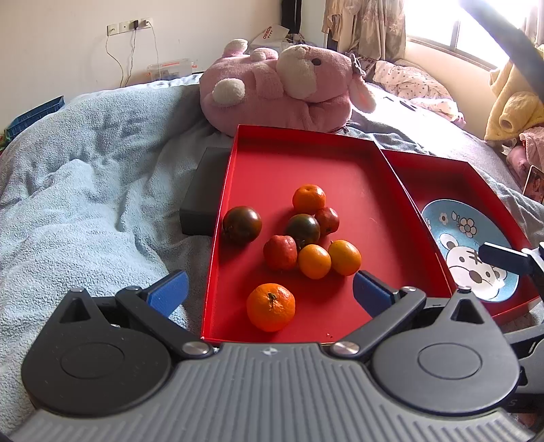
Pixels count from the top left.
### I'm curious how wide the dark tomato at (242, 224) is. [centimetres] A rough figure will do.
4 centimetres

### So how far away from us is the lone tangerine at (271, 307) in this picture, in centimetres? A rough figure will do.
19 centimetres

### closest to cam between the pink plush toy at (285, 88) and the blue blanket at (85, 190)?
the blue blanket

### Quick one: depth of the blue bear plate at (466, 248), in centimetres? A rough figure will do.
32 centimetres

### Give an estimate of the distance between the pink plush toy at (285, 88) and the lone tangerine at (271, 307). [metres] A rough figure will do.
0.45 metres

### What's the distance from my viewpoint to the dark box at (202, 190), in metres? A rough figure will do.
0.33 metres

